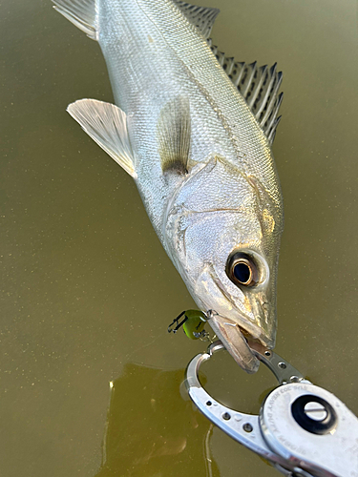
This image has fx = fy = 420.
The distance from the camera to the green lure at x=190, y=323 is 27.5 cm.
